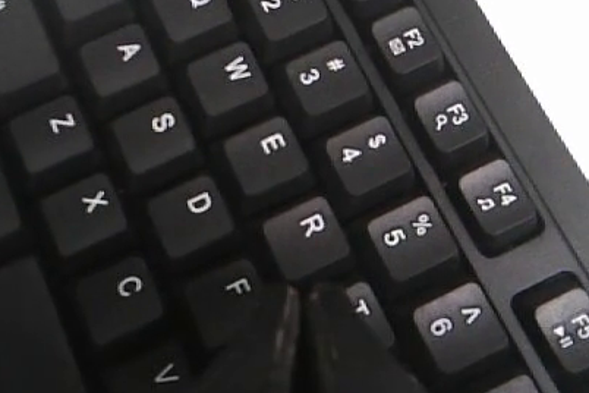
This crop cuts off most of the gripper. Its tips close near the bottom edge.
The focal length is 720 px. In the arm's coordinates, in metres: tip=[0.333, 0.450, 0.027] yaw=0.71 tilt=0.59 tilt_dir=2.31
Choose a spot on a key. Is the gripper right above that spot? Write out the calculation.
Key: at (32, 374)
Spot straight below the gripper: (298, 372)
Error right in the image: about -0.050 m
Error up in the image: about 0.000 m
Image right, in the arm's axes = (cos(yaw), sin(yaw)) = (cos(0.71), sin(0.71)) = (0.758, 0.652)
Image up, in the arm's axes = (-sin(yaw), cos(yaw)) = (-0.652, 0.758)
Move = error right * image right + error up * image up = -0.050 * (0.758, 0.652) + 0.000 * (-0.652, 0.758) = (-0.038, -0.033) m
Goal = tip + move = (0.333, 0.450) + (-0.038, -0.033) = (0.295, 0.417) m
Length of the move = sqrt((-0.038)^2 + (-0.033)^2) = 0.050 m
Lined up (within 0.02 m)? 0.050 >= 0.02, so no
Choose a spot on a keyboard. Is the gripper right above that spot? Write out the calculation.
Keyboard: at (182, 85)
Spot straight below the gripper: (298, 372)
Error right in the image: about -0.026 m
Error up in the image: about 0.059 m
Image right, in the arm's axes = (cos(yaw), sin(yaw)) = (cos(0.71), sin(0.71)) = (0.758, 0.652)
Image up, in the arm's axes = (-sin(yaw), cos(yaw)) = (-0.652, 0.758)
Move = error right * image right + error up * image up = -0.026 * (0.758, 0.652) + 0.059 * (-0.652, 0.758) = (-0.058, 0.028) m
Goal = tip + move = (0.333, 0.450) + (-0.058, 0.028) = (0.275, 0.478) m
Length of the move = sqrt((-0.058)^2 + 0.028^2) = 0.064 m
Lined up (within 0.02 m)? 0.064 >= 0.02, so no
